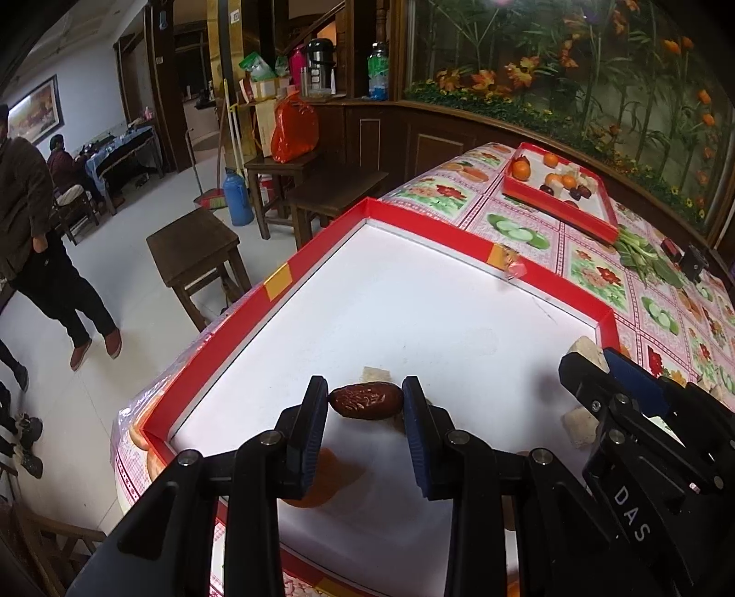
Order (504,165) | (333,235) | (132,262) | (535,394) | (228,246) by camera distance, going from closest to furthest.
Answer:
1. (535,394)
2. (333,235)
3. (504,165)
4. (228,246)
5. (132,262)

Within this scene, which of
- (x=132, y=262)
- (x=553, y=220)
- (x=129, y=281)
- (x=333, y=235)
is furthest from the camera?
(x=132, y=262)

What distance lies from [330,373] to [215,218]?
0.826 meters

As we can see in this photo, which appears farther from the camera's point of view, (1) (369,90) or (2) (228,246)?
(1) (369,90)

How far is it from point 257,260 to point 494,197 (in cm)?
122.6

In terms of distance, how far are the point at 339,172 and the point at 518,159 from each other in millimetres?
866

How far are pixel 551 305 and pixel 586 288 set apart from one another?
75mm

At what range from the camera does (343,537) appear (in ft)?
0.333

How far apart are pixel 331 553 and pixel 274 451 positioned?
0.255ft

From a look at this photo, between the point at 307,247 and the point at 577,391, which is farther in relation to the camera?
the point at 307,247

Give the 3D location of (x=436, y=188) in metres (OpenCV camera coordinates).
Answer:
(0.089, -0.150, 0.317)

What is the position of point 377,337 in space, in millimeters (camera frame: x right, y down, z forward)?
(8, 16, 176)

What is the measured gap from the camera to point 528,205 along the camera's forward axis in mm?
327

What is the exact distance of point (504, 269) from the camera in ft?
0.687

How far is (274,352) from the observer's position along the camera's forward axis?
0.166 metres

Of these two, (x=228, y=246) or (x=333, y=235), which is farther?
(x=228, y=246)

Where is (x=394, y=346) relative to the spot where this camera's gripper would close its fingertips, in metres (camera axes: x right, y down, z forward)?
(0.019, -0.013, 0.042)

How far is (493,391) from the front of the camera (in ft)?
0.503

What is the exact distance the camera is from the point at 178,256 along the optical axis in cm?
65.8

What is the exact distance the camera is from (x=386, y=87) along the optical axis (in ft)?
3.184

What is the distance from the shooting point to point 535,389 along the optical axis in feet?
0.506

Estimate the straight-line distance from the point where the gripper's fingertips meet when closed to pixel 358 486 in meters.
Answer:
0.051

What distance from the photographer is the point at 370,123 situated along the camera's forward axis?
1.085 meters

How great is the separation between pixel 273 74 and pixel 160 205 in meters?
1.530

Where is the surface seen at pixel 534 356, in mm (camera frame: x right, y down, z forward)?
(118, 31, 170)

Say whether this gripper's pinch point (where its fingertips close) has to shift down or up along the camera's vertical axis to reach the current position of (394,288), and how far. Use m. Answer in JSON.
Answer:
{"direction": "up", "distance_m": 0.051}

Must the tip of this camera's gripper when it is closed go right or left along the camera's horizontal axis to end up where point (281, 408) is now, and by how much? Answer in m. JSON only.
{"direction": "left", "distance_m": 0.045}
